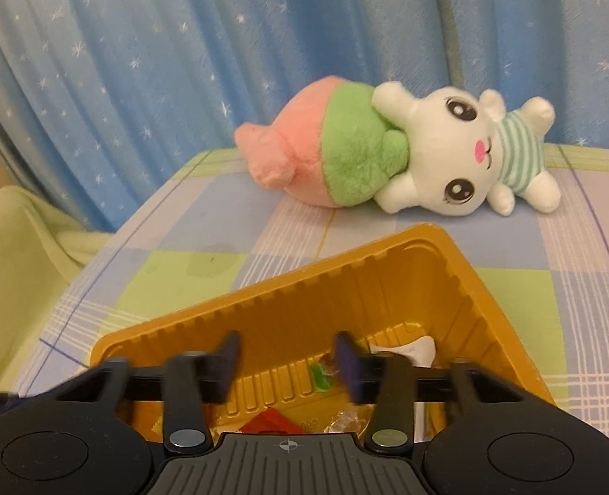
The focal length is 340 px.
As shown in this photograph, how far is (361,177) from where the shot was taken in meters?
0.306

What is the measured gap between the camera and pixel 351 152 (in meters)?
0.298

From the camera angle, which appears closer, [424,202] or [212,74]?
[424,202]

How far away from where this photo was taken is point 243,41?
497 millimetres

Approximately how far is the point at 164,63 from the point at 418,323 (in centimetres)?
63.7

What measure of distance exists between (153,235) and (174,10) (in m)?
0.402

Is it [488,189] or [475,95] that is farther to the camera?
[475,95]

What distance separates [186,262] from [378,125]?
258mm

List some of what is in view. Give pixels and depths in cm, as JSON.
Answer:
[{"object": "small green candy", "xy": [320, 375], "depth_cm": 23.4}, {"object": "plush rabbit", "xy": [450, 153], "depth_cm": 27.4}]

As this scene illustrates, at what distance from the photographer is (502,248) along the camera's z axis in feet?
0.901

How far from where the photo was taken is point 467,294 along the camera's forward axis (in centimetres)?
17.6

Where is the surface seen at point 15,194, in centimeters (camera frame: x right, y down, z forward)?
(-102.5, -19.7, 90.2)

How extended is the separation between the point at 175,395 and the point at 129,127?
815mm

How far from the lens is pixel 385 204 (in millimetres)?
331

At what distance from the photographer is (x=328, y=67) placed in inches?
21.32

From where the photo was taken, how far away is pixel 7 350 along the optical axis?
812 millimetres

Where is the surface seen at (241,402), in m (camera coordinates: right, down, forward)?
(-0.046, 0.116, 0.236)
